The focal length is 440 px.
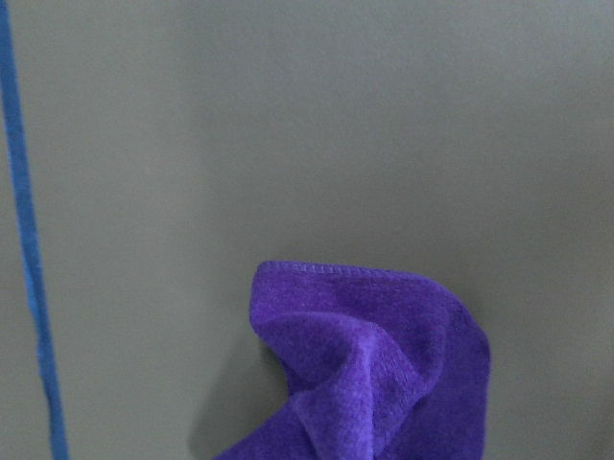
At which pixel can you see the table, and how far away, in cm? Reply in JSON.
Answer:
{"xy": [336, 144], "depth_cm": 22.4}

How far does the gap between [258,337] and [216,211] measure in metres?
0.072

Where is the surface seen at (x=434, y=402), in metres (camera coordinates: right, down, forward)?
(0.062, 0.086, 0.217)

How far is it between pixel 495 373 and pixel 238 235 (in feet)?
0.497

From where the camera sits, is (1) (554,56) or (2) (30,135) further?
(2) (30,135)

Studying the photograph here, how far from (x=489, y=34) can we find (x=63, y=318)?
0.884 feet

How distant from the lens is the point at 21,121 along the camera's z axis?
240 millimetres

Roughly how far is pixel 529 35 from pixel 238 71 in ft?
0.463

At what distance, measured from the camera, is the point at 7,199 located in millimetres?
246

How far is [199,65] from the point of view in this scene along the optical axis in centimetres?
22.7

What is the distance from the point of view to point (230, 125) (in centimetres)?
22.9

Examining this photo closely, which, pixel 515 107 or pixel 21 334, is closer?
pixel 515 107

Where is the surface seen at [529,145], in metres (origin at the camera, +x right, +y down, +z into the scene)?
(0.107, -0.040, 0.215)

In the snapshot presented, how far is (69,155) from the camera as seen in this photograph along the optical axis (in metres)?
0.239

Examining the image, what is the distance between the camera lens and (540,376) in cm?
22.7

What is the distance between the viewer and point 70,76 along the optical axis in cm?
23.4

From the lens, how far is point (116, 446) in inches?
10.10
